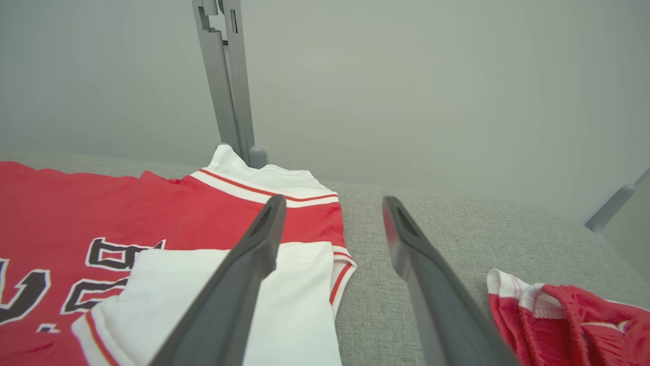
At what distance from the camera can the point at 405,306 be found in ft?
0.58

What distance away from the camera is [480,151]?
1.838 ft

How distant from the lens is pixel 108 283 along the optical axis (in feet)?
0.54

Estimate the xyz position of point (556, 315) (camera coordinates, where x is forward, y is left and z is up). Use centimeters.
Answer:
(15.8, -15.3, -8.8)

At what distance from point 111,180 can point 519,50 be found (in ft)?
2.10

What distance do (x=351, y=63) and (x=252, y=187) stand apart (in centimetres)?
33.0

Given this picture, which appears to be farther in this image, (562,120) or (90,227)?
(562,120)

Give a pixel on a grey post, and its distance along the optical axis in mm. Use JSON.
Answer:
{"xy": [225, 82], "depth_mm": 496}

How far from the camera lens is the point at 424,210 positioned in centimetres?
27.0

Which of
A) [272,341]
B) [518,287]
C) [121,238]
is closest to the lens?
[272,341]

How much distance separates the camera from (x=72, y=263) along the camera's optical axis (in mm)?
176

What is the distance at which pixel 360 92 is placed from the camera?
0.49 m

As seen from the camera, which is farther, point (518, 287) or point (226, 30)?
point (226, 30)

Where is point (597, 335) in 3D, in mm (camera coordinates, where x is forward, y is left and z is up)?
(137, -162, -91)

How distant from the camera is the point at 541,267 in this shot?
220 millimetres

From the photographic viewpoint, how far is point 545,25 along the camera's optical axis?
0.41 metres

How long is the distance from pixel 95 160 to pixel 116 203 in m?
0.14

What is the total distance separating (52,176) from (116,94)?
34.8 centimetres
